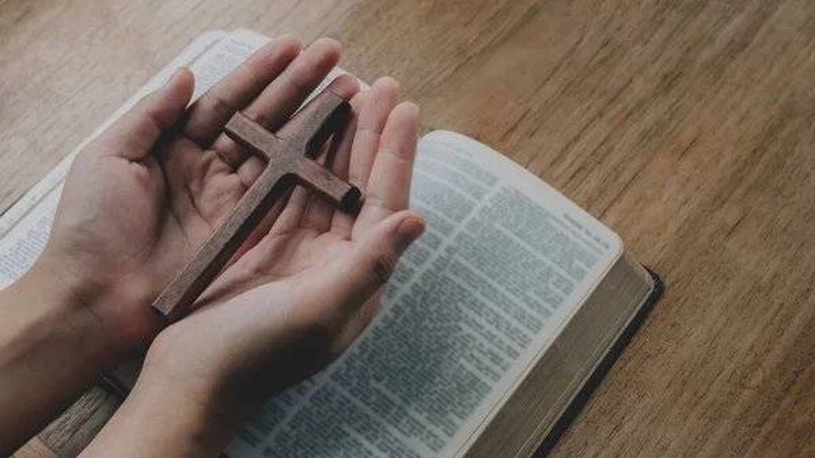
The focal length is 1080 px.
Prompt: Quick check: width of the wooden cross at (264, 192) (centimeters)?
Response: About 6.5 cm across.

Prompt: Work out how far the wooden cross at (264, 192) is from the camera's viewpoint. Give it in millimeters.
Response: Around 489 mm.

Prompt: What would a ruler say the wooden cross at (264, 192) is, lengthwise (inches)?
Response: About 5.0 in.

